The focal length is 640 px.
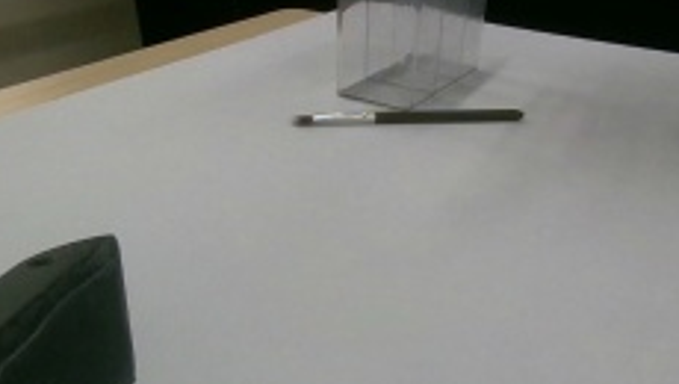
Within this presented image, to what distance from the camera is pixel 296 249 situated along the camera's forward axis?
28.7 centimetres

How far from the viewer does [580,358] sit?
22.9 centimetres

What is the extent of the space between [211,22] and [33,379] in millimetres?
1560

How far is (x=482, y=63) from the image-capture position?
53.3 centimetres

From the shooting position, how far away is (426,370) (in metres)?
0.22

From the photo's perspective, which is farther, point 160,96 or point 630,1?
point 630,1

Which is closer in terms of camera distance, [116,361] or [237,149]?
[116,361]

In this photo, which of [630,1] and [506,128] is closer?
[506,128]

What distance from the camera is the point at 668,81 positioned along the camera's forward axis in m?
0.52

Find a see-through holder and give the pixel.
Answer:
(411,19)

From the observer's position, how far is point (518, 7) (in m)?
0.98

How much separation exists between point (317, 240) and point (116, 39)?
1.81m

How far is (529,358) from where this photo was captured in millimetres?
228

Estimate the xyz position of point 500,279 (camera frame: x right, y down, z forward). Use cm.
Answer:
(7.0, 3.8, 27.2)

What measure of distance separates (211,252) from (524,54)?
0.38 meters

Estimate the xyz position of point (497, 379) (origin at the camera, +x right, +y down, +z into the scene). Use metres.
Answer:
(0.055, 0.066, 0.219)

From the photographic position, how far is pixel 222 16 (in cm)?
155.3

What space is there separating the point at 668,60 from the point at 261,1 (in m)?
1.08
